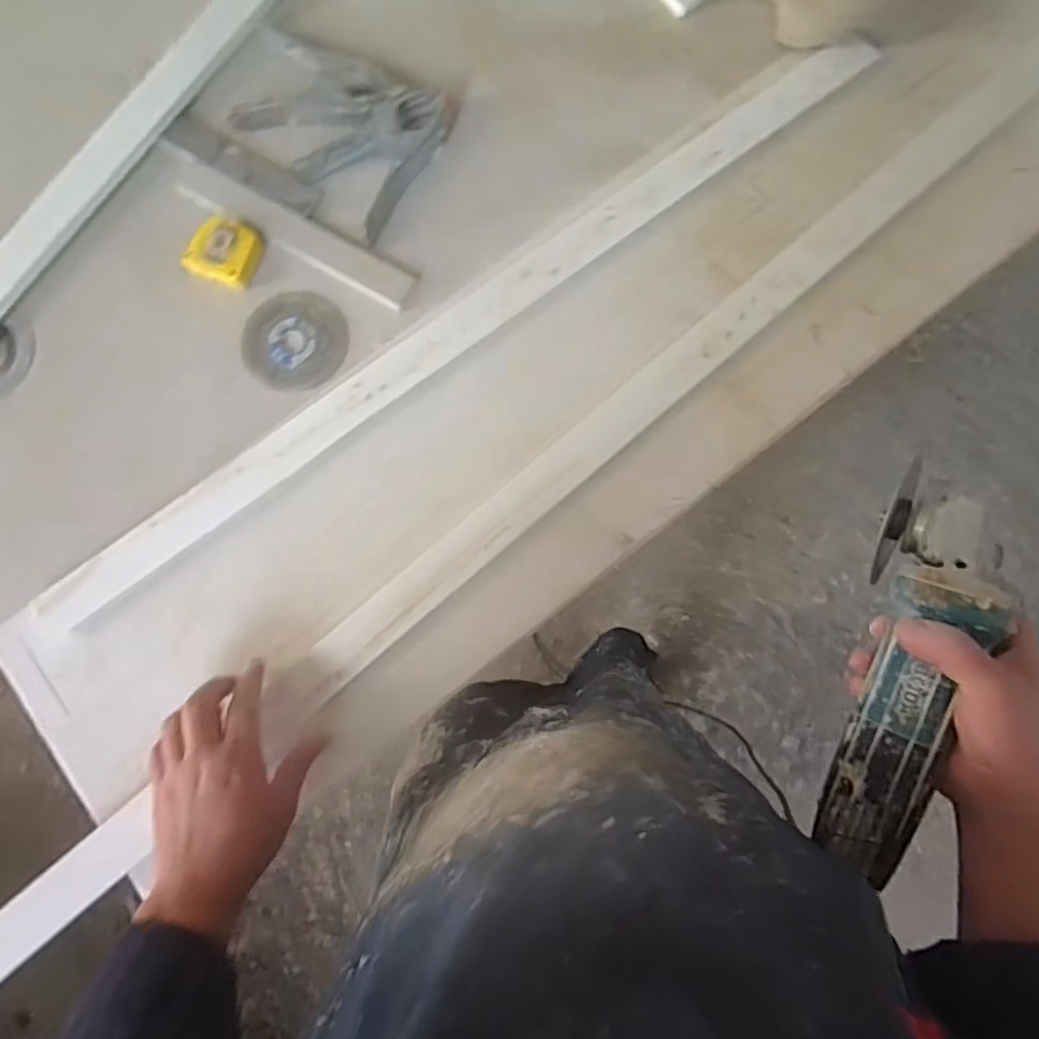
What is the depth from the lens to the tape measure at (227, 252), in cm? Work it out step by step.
Edge pixels: (192, 236), (257, 269)
Real span across the view ≈ 6.6 cm
Span in pixels = sqrt((257 - 192)^2 + (269 - 236)^2) = 73 px
Focal length ≈ 620 px
Depth = focal length * real span / span in pixels = 620 * 6.6 / 73 = 56.1 cm
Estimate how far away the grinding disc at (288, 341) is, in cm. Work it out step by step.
Edge pixels: (241, 341), (349, 341)
Real span across the view ≈ 9.9 cm
Span in pixels = 349 - 241 = 108 px
Depth = focal length * real span / span in pixels = 620 * 9.9 / 108 = 56.8 cm
